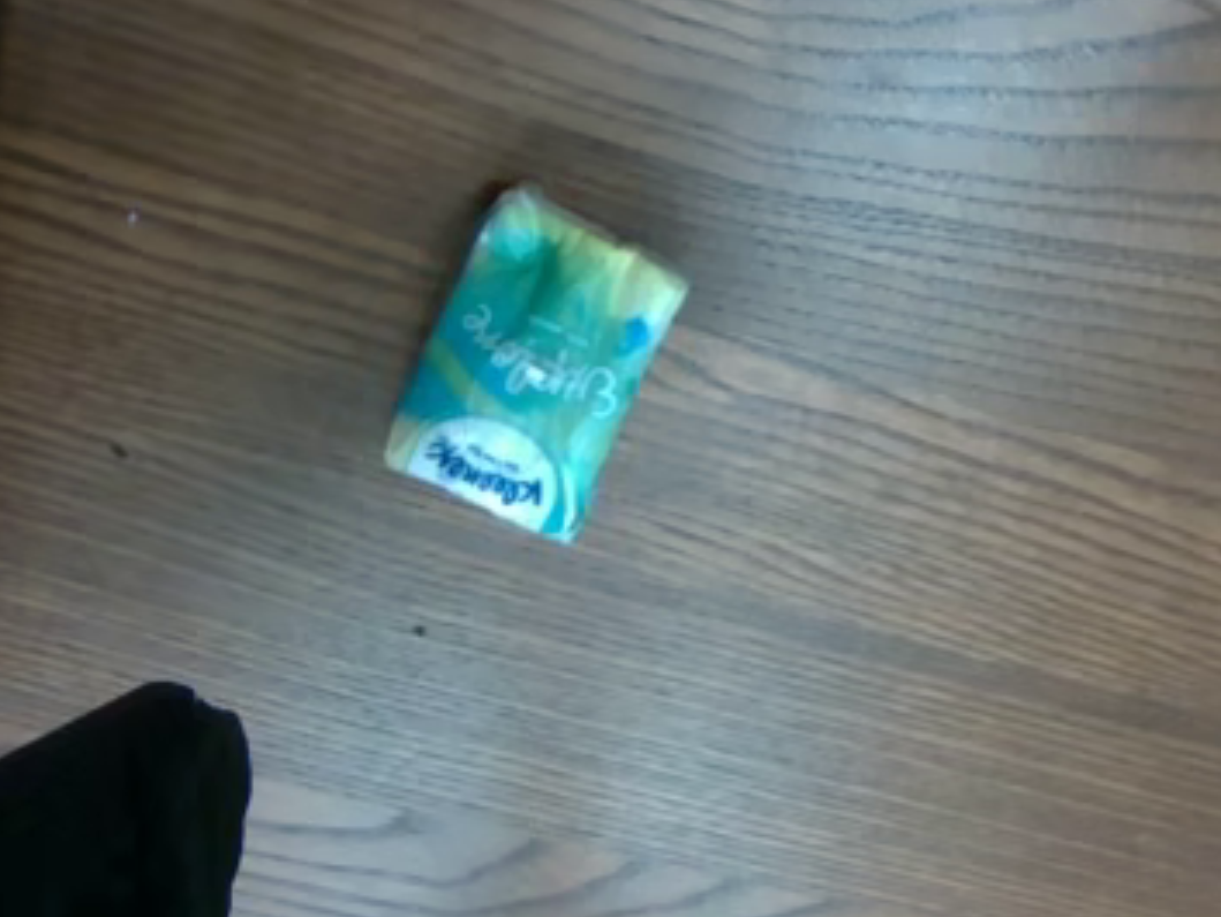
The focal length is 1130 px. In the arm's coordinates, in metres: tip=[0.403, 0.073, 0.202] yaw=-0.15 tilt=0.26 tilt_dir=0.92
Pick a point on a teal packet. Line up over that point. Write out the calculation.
Teal packet: at (562, 306)
Spot straight below the gripper: (657, 326)
Gap right in the picture ~ -0.022 m
Gap up in the picture ~ 0.005 m
Picture right, in the arm's axes = (cos(yaw), sin(yaw)) = (cos(-0.15), sin(-0.15)) = (0.989, -0.149)
Picture up, in the arm's axes = (-sin(yaw), cos(yaw)) = (0.149, 0.989)
Move = gap right * picture right + gap up * picture up = -0.022 * (0.989, -0.149) + 0.005 * (0.149, 0.989) = (-0.021, 0.008) m
Target = tip + move = (0.403, 0.073) + (-0.021, 0.008) = (0.382, 0.081) m
Distance to move = sqrt((-0.021)**2 + 0.008**2) = 0.022 m
Lined up before the move (within 0.02 m)? 0.022 >= 0.02, so no
